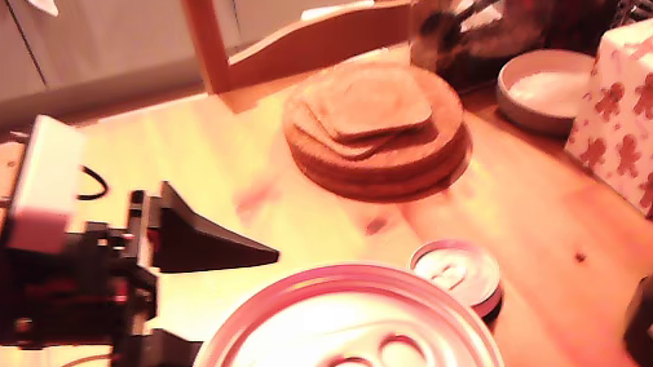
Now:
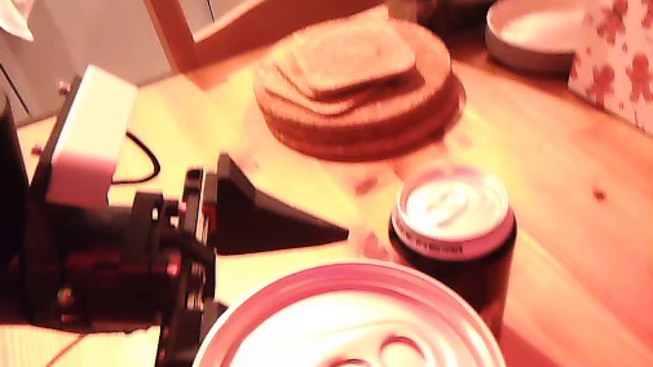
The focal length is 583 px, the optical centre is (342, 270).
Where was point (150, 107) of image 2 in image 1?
[184, 124]
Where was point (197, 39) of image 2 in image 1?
[231, 61]
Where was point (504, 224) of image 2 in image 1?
[493, 297]
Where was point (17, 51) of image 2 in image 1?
[41, 23]
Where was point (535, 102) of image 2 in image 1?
[534, 161]
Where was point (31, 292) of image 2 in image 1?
moved
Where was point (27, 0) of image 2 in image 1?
out of view
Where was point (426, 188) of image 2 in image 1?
[434, 255]
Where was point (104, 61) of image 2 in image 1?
[124, 40]
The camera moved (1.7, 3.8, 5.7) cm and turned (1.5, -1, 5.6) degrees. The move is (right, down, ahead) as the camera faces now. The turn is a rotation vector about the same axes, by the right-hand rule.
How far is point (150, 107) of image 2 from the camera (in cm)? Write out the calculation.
Same point in image 1: (184, 124)
Lens distortion: small
With the camera's turn undone = (184, 124) rotated by (-1.5, 1, -5.6) degrees = (183, 156)
Shift in y = 156 - 107 = 49 px
Pixels from centre = 156 - 270 = -114 px
Depth = (focal length × move down - pixels from centre × move ahead) / shift = (583 × 3.8 - (-114) × 5.7) / 49 = (2215.4 - (-649.8)) / 49 = 2865.2 / 49 = 58.5 cm
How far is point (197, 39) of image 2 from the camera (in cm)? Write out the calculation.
Same point in image 1: (231, 61)
Lens distortion: small
With the camera's turn undone = (231, 61) rotated by (-1.5, 1, -5.6) degrees = (224, 90)
Shift in y = 90 - 39 = 51 px
Pixels from centre = 90 - 270 = -180 px
Depth = (focal length × move down - pixels from centre × move ahead) / shift = (583 × 3.8 - (-180) × 5.7) / 51 = (2215.4 - (-1026)) / 51 = 3241.4 / 51 = 63.6 cm
